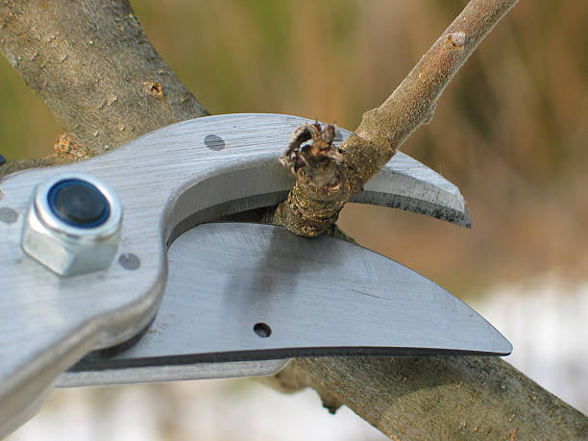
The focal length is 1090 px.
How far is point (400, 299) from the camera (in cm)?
19.1
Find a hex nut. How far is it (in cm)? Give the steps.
Pixel: (69, 236)
Edge pixels: (24, 225), (119, 238)
Size in the image = √((119 - 24)² + (238 - 225)²) = 96 px
Actual size ≈ 1.4 cm
Distance = focal length · actual size / size in the image = 1090 · 1.4 / 96 = 15.9 cm
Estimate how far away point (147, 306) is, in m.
0.164
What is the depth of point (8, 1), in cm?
22.4
